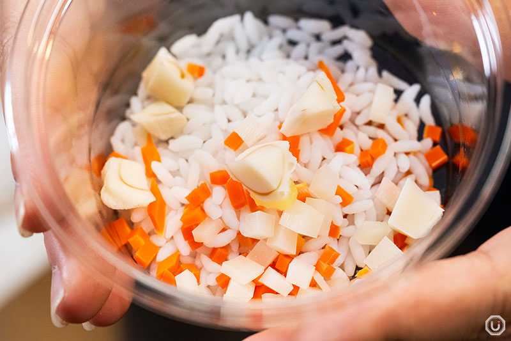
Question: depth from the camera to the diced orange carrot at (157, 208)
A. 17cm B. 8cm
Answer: A

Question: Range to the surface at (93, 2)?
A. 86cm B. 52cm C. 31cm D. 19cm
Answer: D

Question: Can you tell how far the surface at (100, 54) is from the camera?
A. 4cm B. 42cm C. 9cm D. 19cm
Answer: D

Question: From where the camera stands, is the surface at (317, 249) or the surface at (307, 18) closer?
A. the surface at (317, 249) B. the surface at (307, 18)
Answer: A

